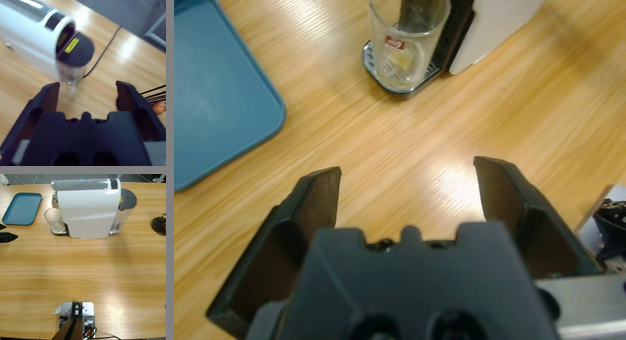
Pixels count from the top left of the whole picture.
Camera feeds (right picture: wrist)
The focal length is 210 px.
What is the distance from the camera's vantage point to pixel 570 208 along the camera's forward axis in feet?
0.952

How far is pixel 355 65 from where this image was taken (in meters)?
0.278

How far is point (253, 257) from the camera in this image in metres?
0.063

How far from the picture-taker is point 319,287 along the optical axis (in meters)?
0.046

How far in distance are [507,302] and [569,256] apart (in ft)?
0.122

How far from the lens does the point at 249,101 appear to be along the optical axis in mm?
251

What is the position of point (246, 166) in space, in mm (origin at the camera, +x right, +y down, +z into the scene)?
(-182, -20, 241)

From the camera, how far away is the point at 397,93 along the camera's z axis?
0.264 meters

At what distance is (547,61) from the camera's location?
32.3cm

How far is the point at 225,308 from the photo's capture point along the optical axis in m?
0.052

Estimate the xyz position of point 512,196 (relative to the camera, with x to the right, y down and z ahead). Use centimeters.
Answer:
(4.4, 0.5, 8.7)

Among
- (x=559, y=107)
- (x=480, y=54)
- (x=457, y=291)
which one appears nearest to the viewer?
(x=457, y=291)

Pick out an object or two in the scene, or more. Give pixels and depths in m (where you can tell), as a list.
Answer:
- glass [407, 39]
- blue tray [216, 106]: 0.245 m

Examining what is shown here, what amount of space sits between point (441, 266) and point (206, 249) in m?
0.288

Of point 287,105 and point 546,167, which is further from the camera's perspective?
point 546,167

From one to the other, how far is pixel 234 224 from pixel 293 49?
0.740ft

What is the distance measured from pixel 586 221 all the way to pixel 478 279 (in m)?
0.332

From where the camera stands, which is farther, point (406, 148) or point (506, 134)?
point (506, 134)
